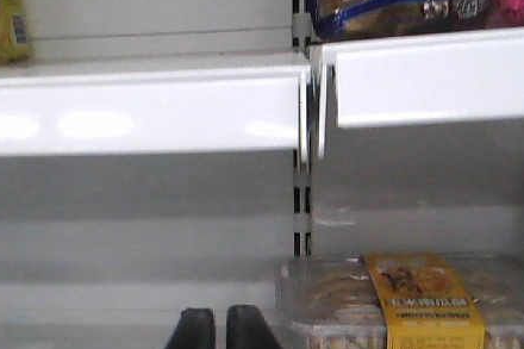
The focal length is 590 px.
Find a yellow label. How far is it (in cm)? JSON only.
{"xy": [409, 331], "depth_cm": 45.4}
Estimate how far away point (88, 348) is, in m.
0.63
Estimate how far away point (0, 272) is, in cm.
67.4
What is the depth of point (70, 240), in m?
0.65
